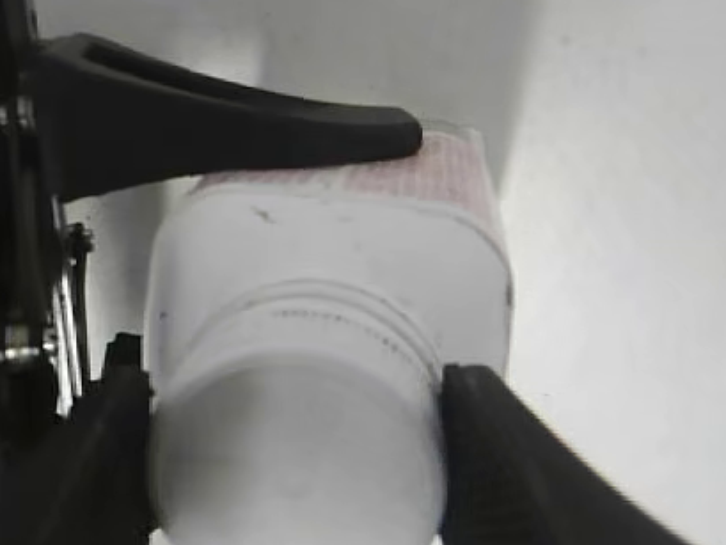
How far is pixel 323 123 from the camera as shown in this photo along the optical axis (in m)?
0.157

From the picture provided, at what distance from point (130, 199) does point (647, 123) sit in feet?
0.441

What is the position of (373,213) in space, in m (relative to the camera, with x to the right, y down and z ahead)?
(0.002, -0.009, 0.126)

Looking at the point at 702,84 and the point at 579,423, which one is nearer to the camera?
the point at 702,84

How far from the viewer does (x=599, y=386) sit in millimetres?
240

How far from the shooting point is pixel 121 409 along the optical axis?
0.102m

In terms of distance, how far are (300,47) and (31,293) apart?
0.101m

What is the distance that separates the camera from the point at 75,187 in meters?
0.144

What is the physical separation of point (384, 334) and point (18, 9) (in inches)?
3.72

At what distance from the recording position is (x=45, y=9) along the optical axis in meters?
0.219

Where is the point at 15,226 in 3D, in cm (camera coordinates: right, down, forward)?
(-6.0, -0.8, 14.8)

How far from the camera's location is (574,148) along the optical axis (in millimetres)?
218

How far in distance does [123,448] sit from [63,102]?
0.219 feet

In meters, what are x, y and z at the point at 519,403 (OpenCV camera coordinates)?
(0.019, 0.016, 0.106)

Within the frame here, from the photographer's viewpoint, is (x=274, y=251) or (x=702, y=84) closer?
(x=274, y=251)

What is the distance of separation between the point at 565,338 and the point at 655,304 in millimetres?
24

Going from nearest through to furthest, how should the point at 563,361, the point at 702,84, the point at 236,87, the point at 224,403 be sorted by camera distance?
the point at 224,403, the point at 236,87, the point at 702,84, the point at 563,361

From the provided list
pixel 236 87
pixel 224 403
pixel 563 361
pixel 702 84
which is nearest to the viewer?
pixel 224 403

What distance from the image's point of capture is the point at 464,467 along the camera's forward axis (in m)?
0.106

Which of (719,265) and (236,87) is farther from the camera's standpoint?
(719,265)

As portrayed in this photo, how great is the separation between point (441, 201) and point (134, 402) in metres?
0.054

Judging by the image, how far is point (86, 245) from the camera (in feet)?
0.635

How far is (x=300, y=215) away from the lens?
0.413ft
